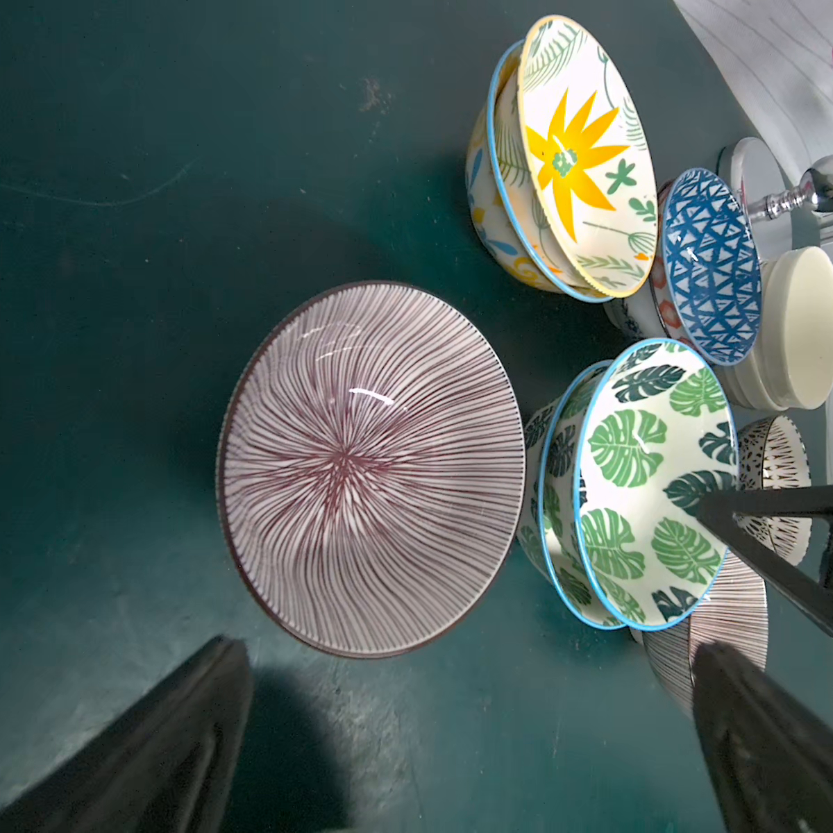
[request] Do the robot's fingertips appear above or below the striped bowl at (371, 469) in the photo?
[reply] below
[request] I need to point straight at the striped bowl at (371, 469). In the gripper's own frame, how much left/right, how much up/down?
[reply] 41 millimetres left; 21 millimetres down
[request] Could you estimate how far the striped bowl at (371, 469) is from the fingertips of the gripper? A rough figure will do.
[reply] 108 millimetres
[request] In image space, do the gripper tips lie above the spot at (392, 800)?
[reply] yes
